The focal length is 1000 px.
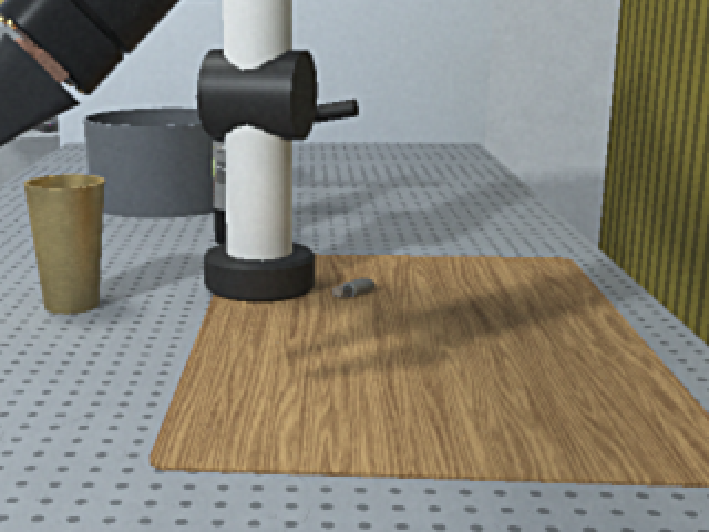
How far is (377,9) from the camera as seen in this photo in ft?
5.906

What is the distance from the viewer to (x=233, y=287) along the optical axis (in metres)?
0.896

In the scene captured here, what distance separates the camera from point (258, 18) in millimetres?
851

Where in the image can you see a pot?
[162,158]

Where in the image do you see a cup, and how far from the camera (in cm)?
[67, 240], 83.9 cm

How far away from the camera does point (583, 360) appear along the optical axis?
780 millimetres

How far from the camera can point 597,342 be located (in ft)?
2.690

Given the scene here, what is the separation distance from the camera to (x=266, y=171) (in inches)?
34.99

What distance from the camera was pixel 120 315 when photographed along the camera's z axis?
86.2 cm

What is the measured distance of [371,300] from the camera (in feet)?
3.000
